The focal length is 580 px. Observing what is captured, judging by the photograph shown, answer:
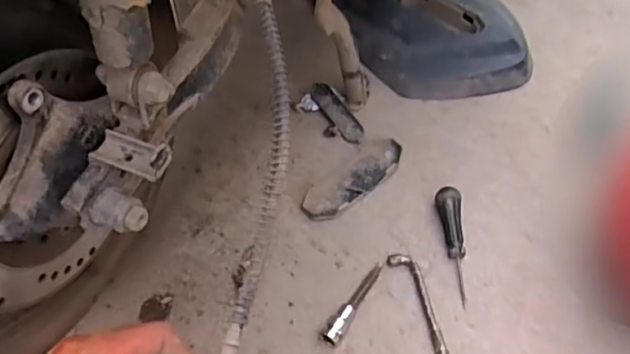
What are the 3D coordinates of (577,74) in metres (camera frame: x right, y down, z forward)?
(0.326, -0.127, 0.718)

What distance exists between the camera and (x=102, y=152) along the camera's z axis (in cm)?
36.0

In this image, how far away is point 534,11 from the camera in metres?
0.785

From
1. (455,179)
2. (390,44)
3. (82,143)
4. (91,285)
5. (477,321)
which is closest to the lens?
(82,143)

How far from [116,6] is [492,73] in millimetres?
499

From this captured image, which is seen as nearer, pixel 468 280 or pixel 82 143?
pixel 82 143

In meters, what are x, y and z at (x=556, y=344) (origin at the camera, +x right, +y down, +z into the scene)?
(0.224, 0.156, 0.537)

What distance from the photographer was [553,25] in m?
0.767

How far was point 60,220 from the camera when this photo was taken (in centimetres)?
36.2

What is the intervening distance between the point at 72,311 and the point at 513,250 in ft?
1.392

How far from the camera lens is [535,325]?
547 millimetres

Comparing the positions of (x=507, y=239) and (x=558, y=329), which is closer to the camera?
(x=558, y=329)

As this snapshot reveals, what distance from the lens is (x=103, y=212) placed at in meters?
0.356

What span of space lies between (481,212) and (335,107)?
0.211 meters

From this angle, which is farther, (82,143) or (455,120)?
(455,120)

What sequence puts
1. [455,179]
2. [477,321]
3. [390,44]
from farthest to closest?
[390,44] > [455,179] > [477,321]

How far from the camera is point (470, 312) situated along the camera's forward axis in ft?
1.838

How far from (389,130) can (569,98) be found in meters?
0.222

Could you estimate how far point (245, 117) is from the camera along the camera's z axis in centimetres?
71.6

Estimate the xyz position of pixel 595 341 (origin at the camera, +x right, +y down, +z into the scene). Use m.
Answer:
(0.261, 0.153, 0.539)

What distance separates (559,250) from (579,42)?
1.021ft

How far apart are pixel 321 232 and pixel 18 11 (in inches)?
14.04

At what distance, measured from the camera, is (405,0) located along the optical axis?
756 millimetres
